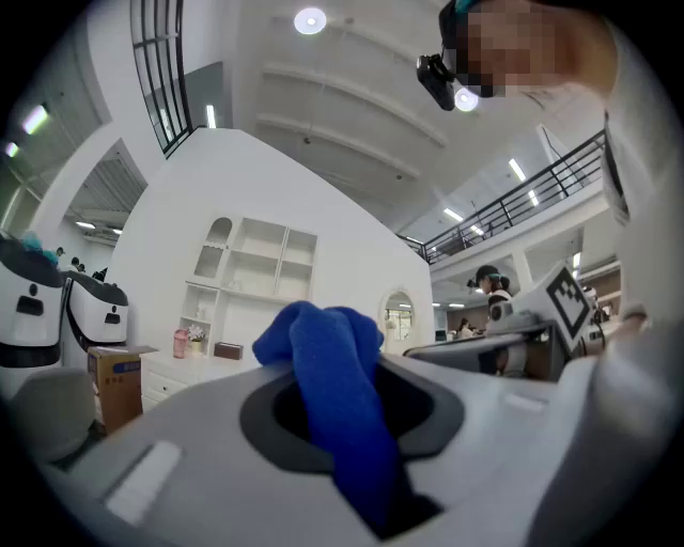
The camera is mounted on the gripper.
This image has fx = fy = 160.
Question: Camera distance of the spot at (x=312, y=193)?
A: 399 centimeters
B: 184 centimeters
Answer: B

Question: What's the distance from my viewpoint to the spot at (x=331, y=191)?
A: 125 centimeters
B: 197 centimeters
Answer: B

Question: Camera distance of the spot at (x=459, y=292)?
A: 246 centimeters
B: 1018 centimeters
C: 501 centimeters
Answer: C

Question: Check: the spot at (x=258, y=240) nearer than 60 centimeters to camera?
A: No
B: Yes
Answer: A

